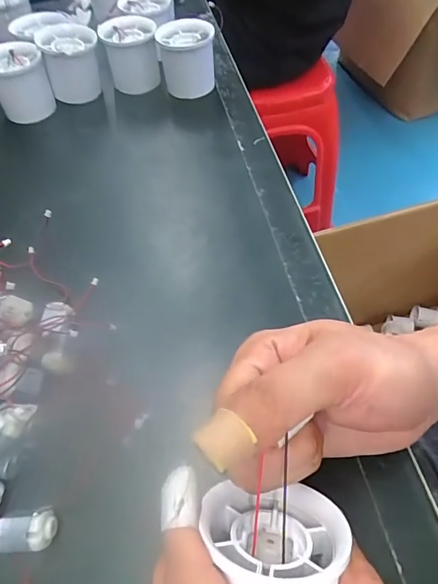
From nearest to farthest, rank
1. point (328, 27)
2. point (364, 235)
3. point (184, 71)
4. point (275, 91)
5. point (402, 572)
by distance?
point (402, 572) < point (184, 71) < point (364, 235) < point (328, 27) < point (275, 91)

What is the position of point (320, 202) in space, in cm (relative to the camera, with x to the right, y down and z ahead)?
(28.3, -24.7, 114.6)

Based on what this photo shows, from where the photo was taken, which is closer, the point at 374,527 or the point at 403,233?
the point at 374,527

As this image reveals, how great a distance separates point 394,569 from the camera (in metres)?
0.190

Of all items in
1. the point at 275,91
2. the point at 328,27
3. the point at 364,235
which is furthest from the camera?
the point at 275,91

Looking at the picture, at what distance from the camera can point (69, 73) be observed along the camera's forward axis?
0.412 metres

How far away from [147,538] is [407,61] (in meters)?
1.690

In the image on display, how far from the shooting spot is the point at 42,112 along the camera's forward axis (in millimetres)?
421

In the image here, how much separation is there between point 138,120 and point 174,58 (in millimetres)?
66

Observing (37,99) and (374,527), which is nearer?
(374,527)

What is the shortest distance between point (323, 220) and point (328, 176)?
5.15 inches

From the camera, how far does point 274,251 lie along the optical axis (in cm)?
30.1

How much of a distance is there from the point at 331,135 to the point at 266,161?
2.489 ft

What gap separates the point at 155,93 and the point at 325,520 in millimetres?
424

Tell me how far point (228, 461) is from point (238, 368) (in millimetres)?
41

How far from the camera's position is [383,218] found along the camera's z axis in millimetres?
730

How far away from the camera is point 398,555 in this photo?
0.193m

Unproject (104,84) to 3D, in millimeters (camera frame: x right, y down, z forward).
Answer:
(-118, -213, 426)

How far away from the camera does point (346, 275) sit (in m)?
0.835

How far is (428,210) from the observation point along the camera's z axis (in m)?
0.753

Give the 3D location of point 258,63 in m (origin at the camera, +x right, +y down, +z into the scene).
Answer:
(0.085, -0.496, 0.896)

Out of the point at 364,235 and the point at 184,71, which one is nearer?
the point at 184,71

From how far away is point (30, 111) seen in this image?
0.414m
